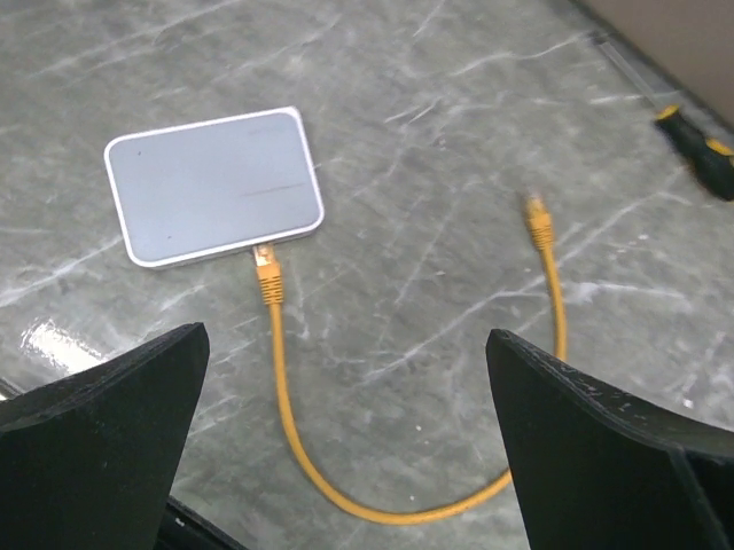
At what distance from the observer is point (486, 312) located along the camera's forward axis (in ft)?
1.06

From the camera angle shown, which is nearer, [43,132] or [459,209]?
[43,132]

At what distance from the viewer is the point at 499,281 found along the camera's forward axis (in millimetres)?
326

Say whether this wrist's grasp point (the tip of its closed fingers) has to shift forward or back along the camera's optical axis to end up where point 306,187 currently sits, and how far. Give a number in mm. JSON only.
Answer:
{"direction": "forward", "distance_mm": 122}

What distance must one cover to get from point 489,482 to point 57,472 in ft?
0.97

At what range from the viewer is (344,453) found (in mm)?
302

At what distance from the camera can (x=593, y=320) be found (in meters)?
0.34

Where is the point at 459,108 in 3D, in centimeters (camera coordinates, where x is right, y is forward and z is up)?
(5.9, 31.9, 10.8)

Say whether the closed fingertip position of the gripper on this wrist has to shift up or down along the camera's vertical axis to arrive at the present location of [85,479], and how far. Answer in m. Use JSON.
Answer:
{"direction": "down", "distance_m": 0.018}

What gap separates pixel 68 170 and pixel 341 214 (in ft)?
0.50

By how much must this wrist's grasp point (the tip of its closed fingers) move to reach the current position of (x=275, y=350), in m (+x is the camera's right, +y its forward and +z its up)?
(-0.044, 0.123, -0.023)

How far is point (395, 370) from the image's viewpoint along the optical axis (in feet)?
1.01

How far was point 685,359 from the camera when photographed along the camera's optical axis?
360mm

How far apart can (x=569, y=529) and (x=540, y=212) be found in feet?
0.84

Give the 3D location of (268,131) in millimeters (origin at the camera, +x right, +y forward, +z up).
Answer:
(-53, 268, 78)

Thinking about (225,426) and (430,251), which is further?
(430,251)

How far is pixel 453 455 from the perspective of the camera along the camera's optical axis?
31.8 cm

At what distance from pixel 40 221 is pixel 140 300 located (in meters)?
0.07

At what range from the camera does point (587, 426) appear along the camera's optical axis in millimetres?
83

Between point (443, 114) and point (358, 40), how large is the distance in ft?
0.23

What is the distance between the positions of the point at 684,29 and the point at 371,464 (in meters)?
0.33

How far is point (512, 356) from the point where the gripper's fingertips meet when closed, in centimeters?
4.9

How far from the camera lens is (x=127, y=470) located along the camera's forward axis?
0.10 metres

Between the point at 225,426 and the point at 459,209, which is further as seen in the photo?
the point at 459,209

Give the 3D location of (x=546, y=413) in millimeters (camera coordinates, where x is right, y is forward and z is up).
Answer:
(37, 102, -29)
